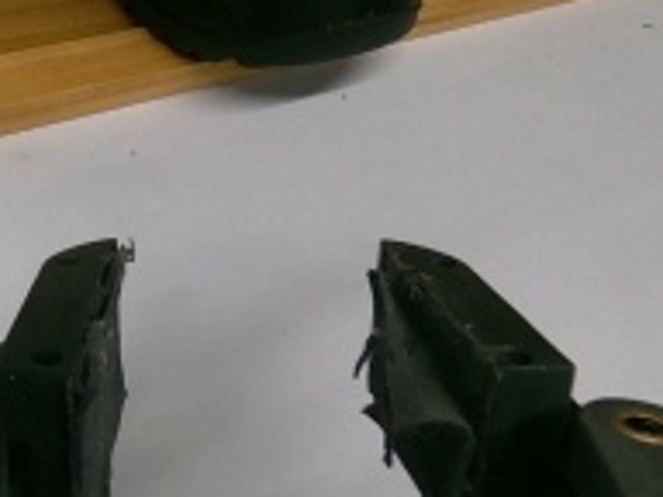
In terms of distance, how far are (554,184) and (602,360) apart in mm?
61

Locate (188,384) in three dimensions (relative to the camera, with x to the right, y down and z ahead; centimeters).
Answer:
(-3.1, 3.0, 15.9)

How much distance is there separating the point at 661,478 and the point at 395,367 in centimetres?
3.3

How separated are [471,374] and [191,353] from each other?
93 millimetres

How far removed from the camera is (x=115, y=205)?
183 mm

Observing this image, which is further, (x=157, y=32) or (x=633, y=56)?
(x=633, y=56)

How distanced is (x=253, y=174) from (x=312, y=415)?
71mm

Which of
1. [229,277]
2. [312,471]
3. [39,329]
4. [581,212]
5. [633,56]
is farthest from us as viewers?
[633,56]

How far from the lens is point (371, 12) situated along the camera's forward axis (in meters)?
0.207

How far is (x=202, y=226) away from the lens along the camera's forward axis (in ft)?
0.614

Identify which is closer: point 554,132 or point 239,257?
point 239,257

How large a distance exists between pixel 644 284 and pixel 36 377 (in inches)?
7.43

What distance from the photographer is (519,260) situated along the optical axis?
0.700ft

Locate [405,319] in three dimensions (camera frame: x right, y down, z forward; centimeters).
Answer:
(0.9, 0.9, 9.9)

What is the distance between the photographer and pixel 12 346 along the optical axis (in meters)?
0.073

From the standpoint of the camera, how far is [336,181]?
0.694 feet

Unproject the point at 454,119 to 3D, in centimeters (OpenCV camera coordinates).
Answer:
(3.6, -4.0, 24.4)

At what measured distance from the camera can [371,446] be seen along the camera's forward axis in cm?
16.4

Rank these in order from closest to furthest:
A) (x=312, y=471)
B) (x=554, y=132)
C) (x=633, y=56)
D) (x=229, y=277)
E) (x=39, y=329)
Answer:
(x=39, y=329) → (x=312, y=471) → (x=229, y=277) → (x=554, y=132) → (x=633, y=56)

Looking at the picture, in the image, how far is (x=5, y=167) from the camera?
0.587ft

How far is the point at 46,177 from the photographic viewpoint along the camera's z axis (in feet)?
0.594

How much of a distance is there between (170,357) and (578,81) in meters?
0.183
